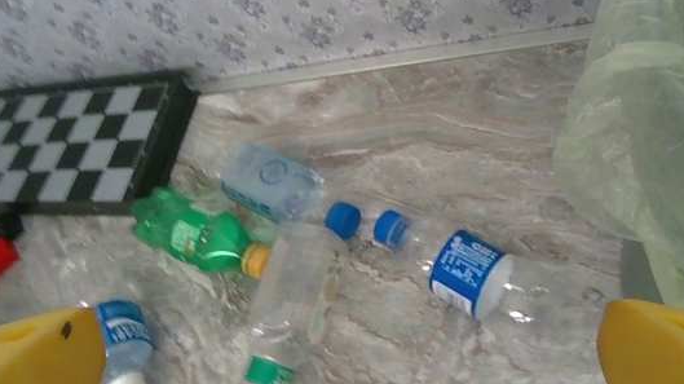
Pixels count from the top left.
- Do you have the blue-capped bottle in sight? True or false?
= true
